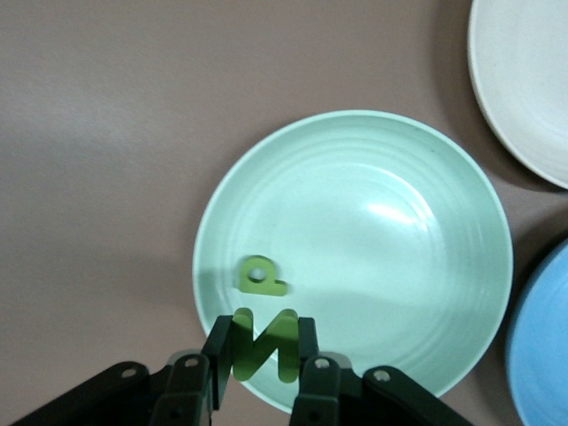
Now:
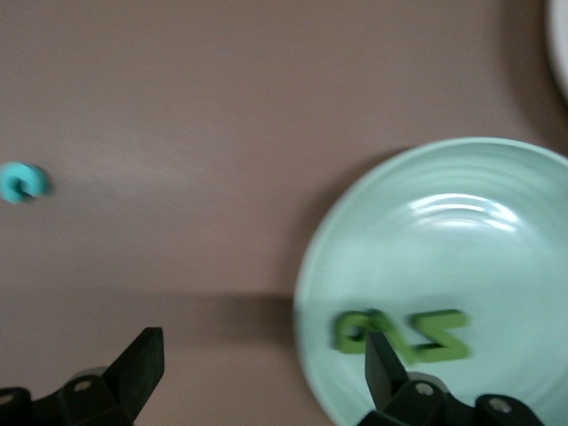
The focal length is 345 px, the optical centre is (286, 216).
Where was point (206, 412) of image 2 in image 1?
[108, 334]
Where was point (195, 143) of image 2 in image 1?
[134, 77]
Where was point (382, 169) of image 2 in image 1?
[298, 129]
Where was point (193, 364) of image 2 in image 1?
[103, 287]
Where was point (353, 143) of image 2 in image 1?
[284, 104]
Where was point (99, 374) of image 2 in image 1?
on the gripper
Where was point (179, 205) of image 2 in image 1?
[110, 134]
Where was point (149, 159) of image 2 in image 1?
[87, 85]
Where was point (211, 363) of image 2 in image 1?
[120, 289]
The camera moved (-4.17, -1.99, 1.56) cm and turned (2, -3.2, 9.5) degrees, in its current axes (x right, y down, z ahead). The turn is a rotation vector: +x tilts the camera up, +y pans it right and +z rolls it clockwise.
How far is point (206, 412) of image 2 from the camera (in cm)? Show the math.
In image 1: (108, 334)
Lens distortion: small
Corrected for the turn = (108, 334) rotated by (-2, 3.2, -9.5) degrees = (152, 370)
Shift in x = 152 − 206 = -54 px
Pixels from centre = 152 − 286 = -134 px
Depth = (focal length × move right − pixels from centre × move ahead) / shift = (345 × (-4.17) − (-134) × 1.56) / (-54) = (-1438.65 − (-209.04)) / (-54) = -1229.61 / (-54) = 22.8 cm
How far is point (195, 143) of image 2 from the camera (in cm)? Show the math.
In image 1: (134, 77)
Lens distortion: small
Corrected for the turn = (134, 77) rotated by (-2, 3.2, -9.5) degrees = (139, 118)
Shift in x = 139 − 195 = -56 px
Pixels from centre = 139 − 286 = -147 px
Depth = (focal length × move right − pixels from centre × move ahead) / shift = (345 × (-4.17) − (-147) × 1.56) / (-56) = (-1438.65 − (-229.32)) / (-56) = -1209.33 / (-56) = 21.6 cm
